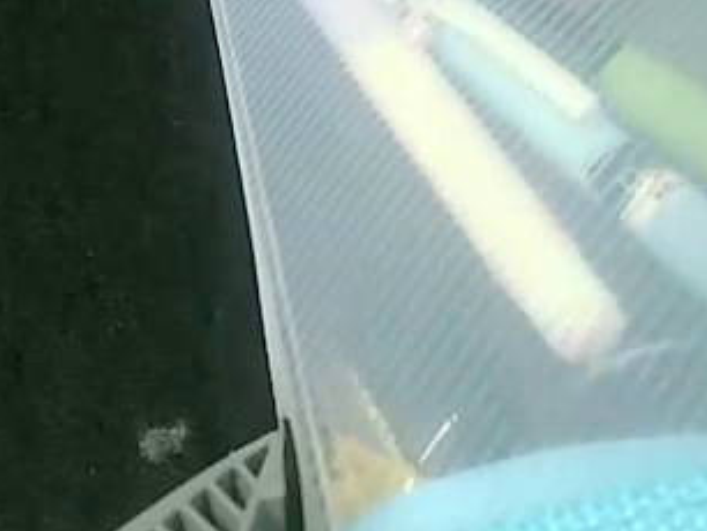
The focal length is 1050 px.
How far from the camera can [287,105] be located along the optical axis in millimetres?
190

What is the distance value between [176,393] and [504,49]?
10.3 cm

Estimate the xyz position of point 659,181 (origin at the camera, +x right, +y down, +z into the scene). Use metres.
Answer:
(0.053, -0.015, 0.181)

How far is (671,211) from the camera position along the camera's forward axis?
0.177m

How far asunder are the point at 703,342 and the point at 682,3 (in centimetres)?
7.0

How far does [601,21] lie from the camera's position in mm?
195

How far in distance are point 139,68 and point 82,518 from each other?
100 mm

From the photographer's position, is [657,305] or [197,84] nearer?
[657,305]

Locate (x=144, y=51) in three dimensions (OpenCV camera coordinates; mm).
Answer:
(-46, -47, 239)

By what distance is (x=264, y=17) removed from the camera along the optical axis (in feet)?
0.653

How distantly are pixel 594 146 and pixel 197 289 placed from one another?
95 mm

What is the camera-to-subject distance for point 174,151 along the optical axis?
0.237 meters

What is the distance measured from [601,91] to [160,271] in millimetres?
104

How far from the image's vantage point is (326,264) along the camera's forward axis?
0.172 m

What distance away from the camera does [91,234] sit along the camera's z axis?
0.776 feet

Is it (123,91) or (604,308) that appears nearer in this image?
(604,308)

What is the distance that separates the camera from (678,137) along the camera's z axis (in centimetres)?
18.5

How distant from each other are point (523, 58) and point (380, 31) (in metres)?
0.027

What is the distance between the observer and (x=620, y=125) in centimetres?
18.7

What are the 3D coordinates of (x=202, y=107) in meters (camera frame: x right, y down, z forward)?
(-0.033, -0.035, 0.237)
